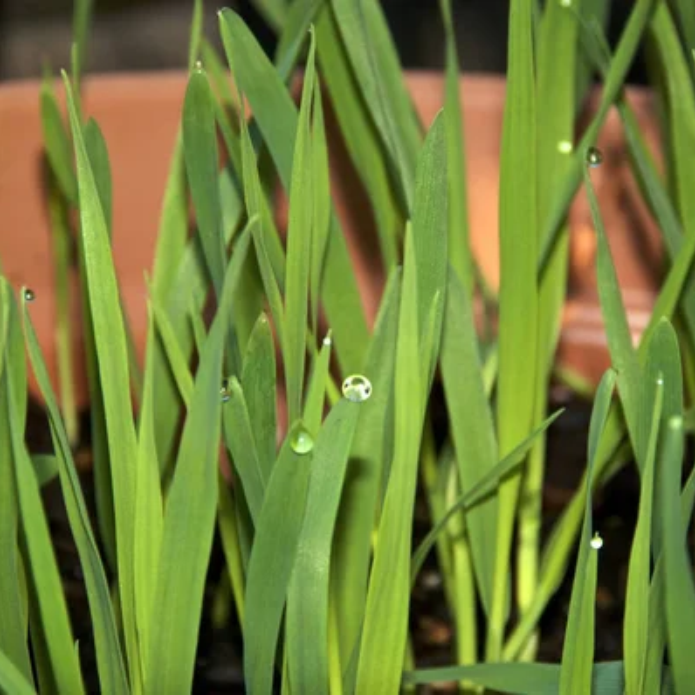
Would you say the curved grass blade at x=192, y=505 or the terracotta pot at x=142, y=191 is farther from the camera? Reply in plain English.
Measured from the camera, the farther of the curved grass blade at x=192, y=505 and the terracotta pot at x=142, y=191 is the terracotta pot.

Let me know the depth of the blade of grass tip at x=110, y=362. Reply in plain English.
The blade of grass tip at x=110, y=362 appears at a camera distance of 7.3 in.

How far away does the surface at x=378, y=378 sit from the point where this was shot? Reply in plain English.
As far as I can tell, the surface at x=378, y=378 is 7.5 in from the camera.

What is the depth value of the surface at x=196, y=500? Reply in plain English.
The surface at x=196, y=500 lies at roughly 7.1 in from the camera.

